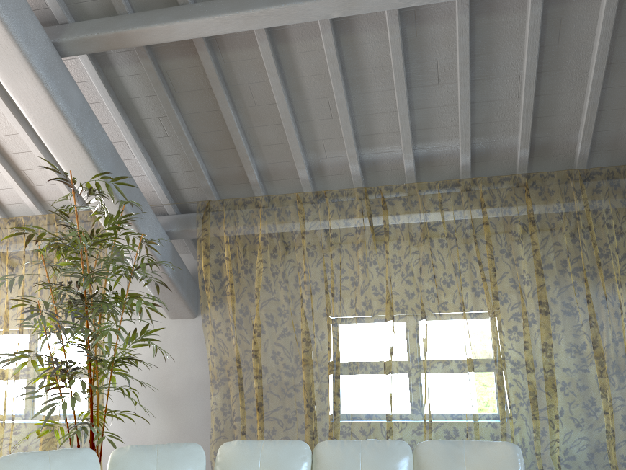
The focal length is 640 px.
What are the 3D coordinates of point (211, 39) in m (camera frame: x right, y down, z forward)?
(-0.69, -1.32, 4.30)

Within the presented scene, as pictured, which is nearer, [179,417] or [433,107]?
[433,107]

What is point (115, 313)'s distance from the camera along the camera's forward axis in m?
4.13

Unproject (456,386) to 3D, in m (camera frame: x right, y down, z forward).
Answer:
(2.27, 2.39, 10.20)

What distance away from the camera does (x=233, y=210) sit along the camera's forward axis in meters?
12.1

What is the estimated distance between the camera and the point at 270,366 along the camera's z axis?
11247 mm

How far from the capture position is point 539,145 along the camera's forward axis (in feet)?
16.1

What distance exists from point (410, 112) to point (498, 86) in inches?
25.0

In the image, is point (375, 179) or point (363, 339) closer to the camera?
point (375, 179)

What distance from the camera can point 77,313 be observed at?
157 inches

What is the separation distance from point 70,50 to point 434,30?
2366 millimetres

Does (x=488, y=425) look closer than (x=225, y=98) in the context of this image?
No

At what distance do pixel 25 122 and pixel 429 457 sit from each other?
398 centimetres

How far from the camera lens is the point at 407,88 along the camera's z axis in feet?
14.9

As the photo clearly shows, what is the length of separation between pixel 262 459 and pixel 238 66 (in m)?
2.68

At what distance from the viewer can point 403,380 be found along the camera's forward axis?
10.6 m

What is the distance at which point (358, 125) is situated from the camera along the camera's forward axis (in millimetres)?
4840

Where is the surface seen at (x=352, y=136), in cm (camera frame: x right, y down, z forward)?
(30, -74, 484)

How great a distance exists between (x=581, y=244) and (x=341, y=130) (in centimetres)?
686

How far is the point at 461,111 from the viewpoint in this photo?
4.59 metres

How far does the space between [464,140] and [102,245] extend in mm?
2737

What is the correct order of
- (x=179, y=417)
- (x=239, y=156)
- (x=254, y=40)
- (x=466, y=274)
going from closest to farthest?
(x=254, y=40)
(x=239, y=156)
(x=179, y=417)
(x=466, y=274)

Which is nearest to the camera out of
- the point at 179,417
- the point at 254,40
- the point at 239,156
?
the point at 254,40
